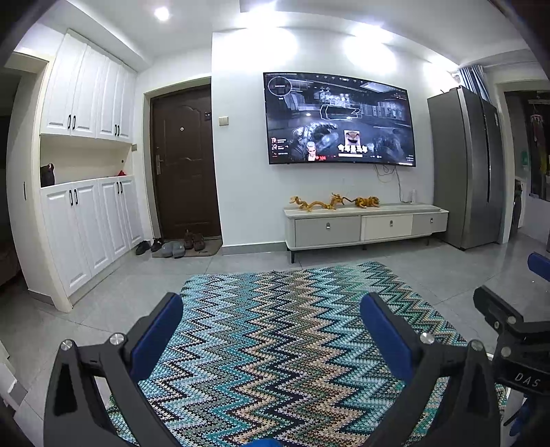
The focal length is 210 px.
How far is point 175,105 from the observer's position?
2.114 metres

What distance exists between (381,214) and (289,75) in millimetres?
1513

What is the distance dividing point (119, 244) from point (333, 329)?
224.3cm

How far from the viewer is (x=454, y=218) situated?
5.478ft

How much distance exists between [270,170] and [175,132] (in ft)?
4.704

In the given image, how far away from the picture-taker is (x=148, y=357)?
65 millimetres

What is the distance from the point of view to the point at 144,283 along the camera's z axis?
1498 mm

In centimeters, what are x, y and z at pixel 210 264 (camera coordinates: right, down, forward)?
(-56.2, 29.6, 183.7)

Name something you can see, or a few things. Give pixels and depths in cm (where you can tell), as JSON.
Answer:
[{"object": "television", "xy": [339, 119], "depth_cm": 166.2}, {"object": "dark door", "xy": [184, 165], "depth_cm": 233.2}, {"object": "grey refrigerator", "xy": [464, 169]}, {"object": "low TV cabinet", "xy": [364, 227], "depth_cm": 172.2}, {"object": "zigzag-patterned cloth", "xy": [275, 344], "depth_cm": 33.4}]

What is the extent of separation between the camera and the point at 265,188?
1871 mm

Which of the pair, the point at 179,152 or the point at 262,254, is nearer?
the point at 262,254

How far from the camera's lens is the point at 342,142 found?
1.724 meters

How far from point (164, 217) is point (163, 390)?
2.620m

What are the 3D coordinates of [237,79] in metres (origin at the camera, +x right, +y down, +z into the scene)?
(-0.325, -1.424, 1.582)

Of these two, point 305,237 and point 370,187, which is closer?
point 305,237

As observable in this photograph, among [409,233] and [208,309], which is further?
[409,233]

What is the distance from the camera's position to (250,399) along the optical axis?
0.222m

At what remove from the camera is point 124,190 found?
1.910 meters
